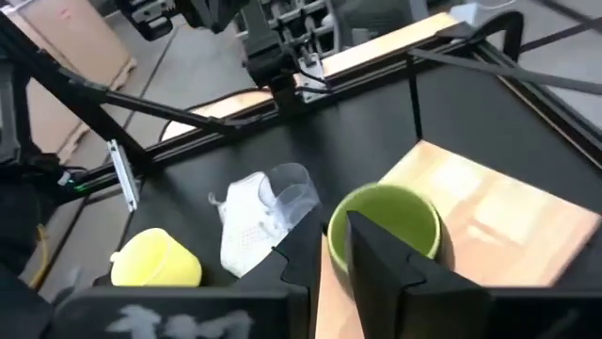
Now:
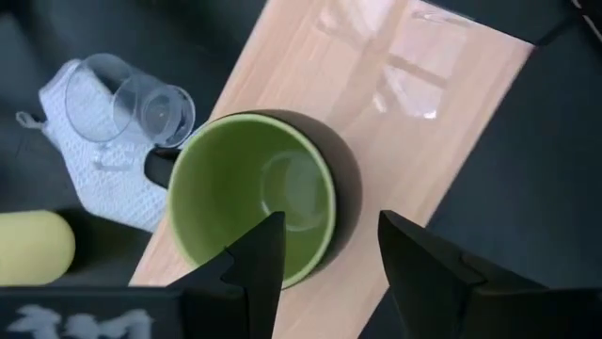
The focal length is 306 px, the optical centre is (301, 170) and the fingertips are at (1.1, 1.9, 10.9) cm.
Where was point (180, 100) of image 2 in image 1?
[319, 207]
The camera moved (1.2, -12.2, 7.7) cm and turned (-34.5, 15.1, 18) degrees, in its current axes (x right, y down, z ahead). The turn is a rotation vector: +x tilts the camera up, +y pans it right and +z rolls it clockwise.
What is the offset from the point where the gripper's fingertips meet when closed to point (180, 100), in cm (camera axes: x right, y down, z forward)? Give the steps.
In image 1: (319, 207)
Lens distortion: small
Without the rotation = (319, 207) rotated by (34.5, -15.1, -18) degrees = (213, 17)
Parallax in y = 17 - 100 = -83 px
Pixels from centre = 17 - 170 = -153 px
Depth = (focal length * move down - pixels from centre * move ahead) / parallax = (306 * (-12.2) - (-153) * 7.7) / (-83) = (-3733.2 - (-1178.1)) / (-83) = -2555.1 / (-83) = 30.8 cm
Right of the camera ~ -12.3 cm
Down from the camera ~ -7.1 cm
Offset = (right, down, depth) - fingertips = (-12.3, -7.1, 30.8) - (1.1, 1.9, 10.9) = (-13.4, -9.0, 19.9) cm
Between the fingers? no
